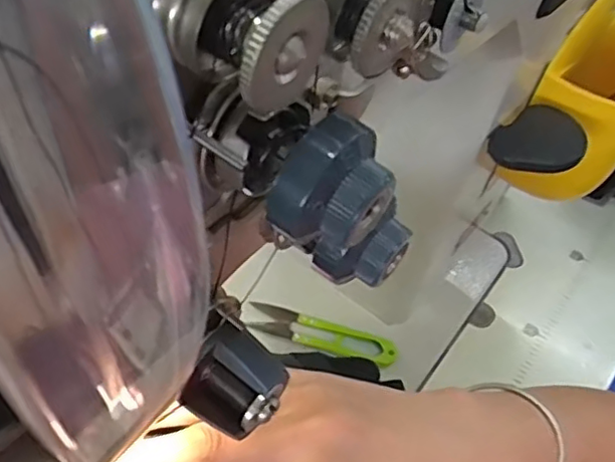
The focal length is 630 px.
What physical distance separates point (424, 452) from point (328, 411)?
5.2cm

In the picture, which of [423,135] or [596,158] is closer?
[423,135]

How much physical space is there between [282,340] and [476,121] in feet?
0.740

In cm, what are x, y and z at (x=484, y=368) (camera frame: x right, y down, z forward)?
(14.3, 11.0, 50.9)

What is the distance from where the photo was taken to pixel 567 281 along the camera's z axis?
1.794ft

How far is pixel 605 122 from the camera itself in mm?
374

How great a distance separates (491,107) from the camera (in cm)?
33.7

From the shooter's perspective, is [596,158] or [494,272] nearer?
[596,158]

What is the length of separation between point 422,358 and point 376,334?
0.040 m

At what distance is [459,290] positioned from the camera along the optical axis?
0.537 metres

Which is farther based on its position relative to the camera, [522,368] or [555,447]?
[522,368]

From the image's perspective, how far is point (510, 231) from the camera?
0.583 meters

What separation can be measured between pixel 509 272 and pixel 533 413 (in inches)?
9.79

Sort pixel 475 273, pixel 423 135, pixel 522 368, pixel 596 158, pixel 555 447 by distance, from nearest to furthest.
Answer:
pixel 555 447 < pixel 423 135 < pixel 596 158 < pixel 522 368 < pixel 475 273

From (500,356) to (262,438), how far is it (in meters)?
0.328

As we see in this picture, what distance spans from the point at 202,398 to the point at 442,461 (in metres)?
0.159

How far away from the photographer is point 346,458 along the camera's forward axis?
228mm

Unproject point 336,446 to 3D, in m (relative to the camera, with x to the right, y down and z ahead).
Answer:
(0.010, 0.078, 0.229)

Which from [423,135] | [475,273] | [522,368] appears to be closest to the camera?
[423,135]

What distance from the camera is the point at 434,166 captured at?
0.372 meters

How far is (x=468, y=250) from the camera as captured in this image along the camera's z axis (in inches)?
22.74

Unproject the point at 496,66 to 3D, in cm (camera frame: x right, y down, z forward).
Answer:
(9.3, -8.1, 31.2)

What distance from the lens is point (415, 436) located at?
0.859 feet
